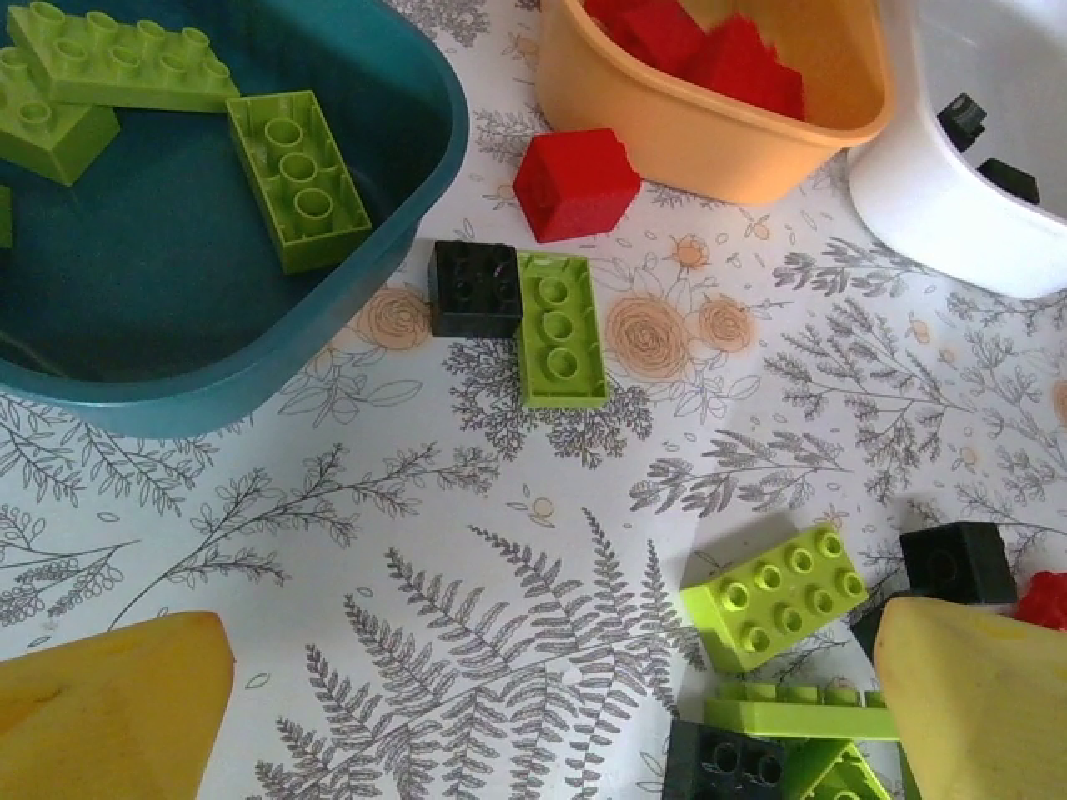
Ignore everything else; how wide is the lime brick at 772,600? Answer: 31 millimeters
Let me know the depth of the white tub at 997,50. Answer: 445 millimeters
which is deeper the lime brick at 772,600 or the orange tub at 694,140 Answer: The orange tub
